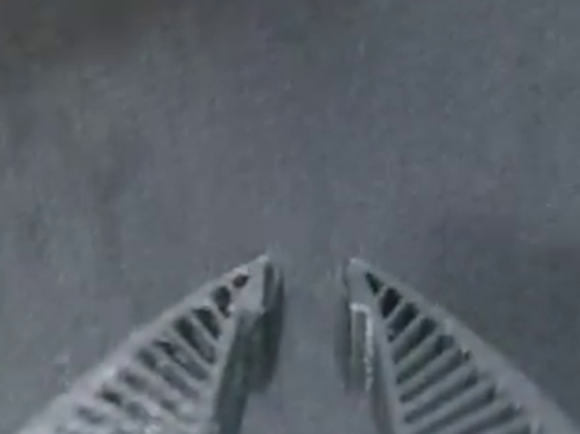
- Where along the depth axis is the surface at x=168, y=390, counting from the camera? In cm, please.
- In camera coordinates, the surface at x=168, y=390 has a depth of 10.3 centimeters.
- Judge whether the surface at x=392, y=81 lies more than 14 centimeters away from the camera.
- Yep.
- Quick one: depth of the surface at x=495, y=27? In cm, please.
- The camera sees the surface at x=495, y=27 at a depth of 18.3 centimeters.
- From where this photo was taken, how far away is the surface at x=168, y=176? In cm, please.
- The scene depth at the surface at x=168, y=176 is 18.7 centimeters.
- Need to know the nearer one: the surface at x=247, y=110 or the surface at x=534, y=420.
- Of the surface at x=247, y=110 and the surface at x=534, y=420, the camera is closer to the surface at x=534, y=420.
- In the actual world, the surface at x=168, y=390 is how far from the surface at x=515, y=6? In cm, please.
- The Euclidean distance from the surface at x=168, y=390 to the surface at x=515, y=6 measures 12.2 centimeters.
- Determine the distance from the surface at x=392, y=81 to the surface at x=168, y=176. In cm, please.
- distance from the surface at x=392, y=81 to the surface at x=168, y=176 is roughly 5.3 centimeters
